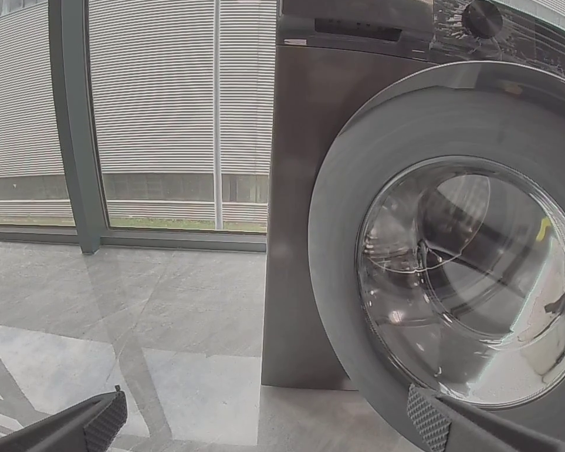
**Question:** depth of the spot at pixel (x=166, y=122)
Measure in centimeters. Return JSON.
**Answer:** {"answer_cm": 112.9}

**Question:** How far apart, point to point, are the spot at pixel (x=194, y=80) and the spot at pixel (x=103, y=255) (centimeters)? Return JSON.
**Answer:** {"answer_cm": 81.9}

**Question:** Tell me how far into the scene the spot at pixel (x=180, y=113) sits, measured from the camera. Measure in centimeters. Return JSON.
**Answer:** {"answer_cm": 111.5}

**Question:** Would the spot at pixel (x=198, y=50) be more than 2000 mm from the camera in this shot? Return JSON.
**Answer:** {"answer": false}

